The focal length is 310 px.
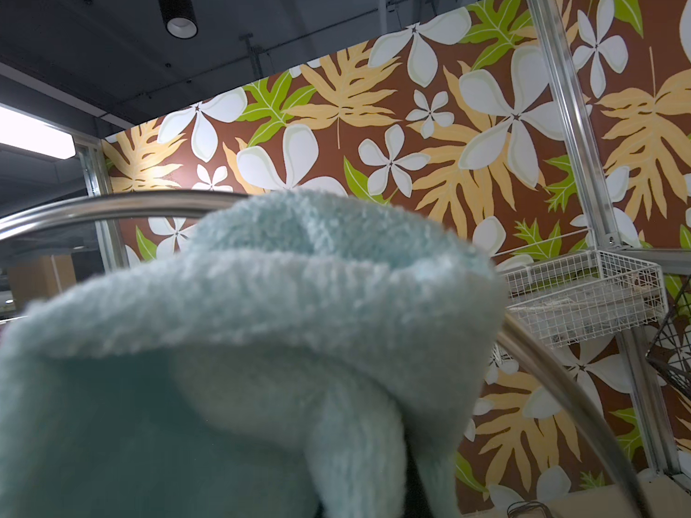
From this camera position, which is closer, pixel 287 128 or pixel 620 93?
pixel 620 93

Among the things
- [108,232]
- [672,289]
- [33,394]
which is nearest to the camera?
[33,394]

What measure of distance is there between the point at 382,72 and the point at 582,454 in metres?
0.87

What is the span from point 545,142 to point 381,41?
40.7cm

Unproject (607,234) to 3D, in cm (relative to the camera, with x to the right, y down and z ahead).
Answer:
(52.1, -4.5, 57.6)

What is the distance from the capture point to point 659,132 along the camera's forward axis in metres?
0.43

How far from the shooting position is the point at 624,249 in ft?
1.77

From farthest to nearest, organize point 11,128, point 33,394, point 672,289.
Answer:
point 11,128
point 672,289
point 33,394

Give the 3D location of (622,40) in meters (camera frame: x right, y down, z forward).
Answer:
(0.436, -0.320, 0.449)

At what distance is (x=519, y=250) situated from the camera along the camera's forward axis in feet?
2.07

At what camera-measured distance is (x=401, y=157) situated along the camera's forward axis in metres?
0.67

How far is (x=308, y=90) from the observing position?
27.41 inches

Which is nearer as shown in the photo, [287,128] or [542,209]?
[542,209]

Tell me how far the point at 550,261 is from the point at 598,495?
1.367 feet

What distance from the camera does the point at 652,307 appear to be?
1.447 feet

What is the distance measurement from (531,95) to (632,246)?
1.128 feet

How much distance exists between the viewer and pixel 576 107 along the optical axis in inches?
22.97

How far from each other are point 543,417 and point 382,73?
0.77m

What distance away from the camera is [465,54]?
64.5 centimetres

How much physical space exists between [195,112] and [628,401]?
1112 mm

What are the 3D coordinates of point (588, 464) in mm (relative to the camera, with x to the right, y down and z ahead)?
(512, 402, 618)

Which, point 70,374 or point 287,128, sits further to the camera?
point 287,128

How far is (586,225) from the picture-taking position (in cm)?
60.9
